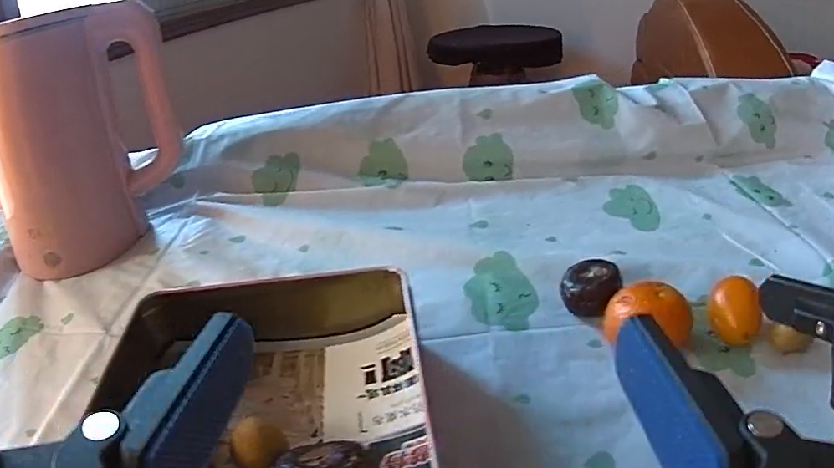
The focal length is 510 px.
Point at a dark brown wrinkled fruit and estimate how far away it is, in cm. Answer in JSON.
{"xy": [592, 282], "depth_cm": 27.3}
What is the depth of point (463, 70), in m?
2.41
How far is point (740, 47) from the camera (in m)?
1.20
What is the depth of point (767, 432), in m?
0.07
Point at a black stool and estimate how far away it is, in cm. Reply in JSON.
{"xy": [498, 53], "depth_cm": 207.5}
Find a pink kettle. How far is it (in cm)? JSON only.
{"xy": [67, 185], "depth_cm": 33.7}
